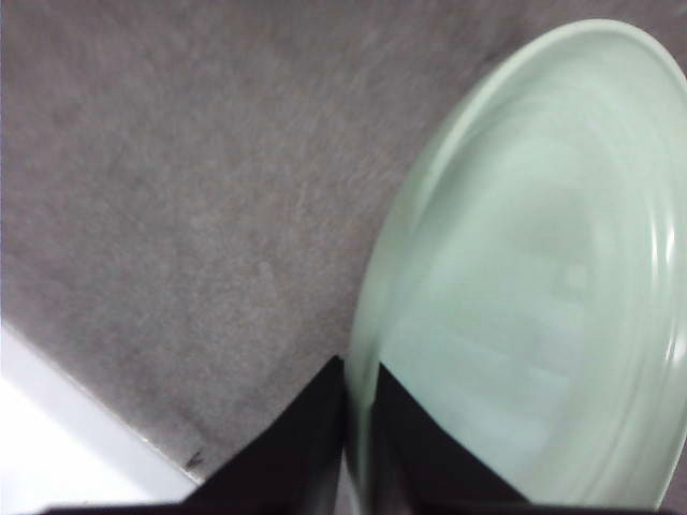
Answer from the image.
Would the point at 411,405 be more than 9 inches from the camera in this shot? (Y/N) N.
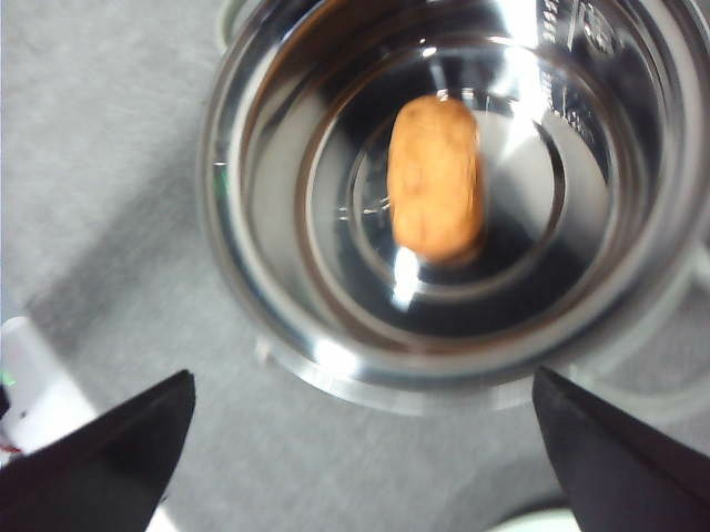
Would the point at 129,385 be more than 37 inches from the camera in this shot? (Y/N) N.
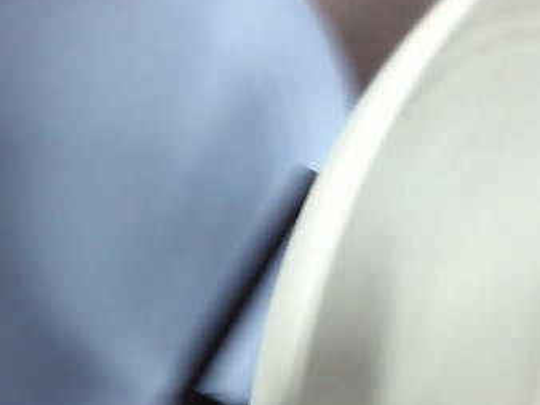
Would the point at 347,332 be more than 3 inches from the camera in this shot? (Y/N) Y.
